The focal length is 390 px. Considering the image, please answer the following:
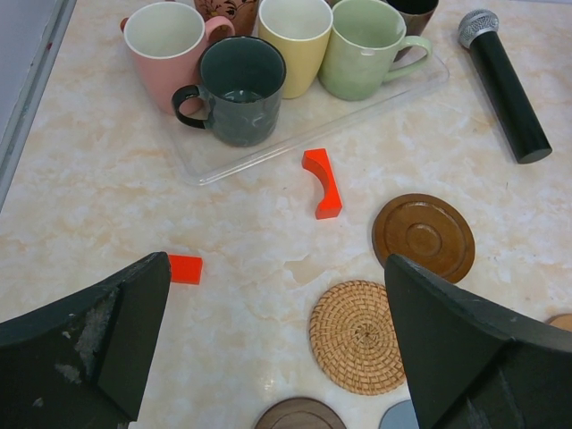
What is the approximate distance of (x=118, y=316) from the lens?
0.331 ft

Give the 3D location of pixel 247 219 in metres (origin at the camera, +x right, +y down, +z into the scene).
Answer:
(-0.043, 0.005, 0.420)

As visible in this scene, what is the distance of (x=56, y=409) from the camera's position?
0.073 meters

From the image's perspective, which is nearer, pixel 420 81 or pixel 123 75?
pixel 123 75

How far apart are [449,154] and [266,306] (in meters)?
0.292

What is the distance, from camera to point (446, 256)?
1.365 ft

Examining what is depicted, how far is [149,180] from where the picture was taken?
42.9 centimetres

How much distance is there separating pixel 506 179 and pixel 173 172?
1.299ft

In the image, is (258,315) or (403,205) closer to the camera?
(258,315)

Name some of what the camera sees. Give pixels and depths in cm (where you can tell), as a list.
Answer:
- clear tray (197, 161)
- woven coaster (358, 336): 37.3 cm
- small red block (185, 269): 37.8 cm

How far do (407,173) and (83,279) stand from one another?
37.5 cm

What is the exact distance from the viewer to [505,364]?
0.072 metres

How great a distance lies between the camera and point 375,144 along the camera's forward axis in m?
0.477

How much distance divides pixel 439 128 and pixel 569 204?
0.176 m

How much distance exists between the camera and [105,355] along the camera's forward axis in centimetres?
9.3

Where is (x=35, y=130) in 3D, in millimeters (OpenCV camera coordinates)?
(-296, -99, 443)

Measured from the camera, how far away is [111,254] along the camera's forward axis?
15.37 inches

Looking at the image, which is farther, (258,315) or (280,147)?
(280,147)
